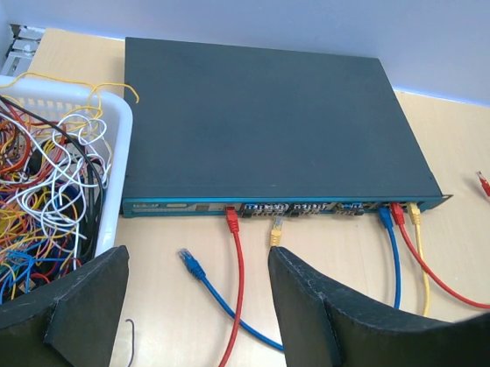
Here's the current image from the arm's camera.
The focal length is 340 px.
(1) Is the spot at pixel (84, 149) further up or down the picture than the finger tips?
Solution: Up.
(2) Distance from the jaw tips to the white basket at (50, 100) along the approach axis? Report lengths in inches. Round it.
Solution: 10 in.
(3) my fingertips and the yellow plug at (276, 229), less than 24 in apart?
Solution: Yes.
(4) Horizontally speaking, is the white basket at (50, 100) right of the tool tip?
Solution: No.
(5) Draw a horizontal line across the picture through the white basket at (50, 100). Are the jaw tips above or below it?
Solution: Below.
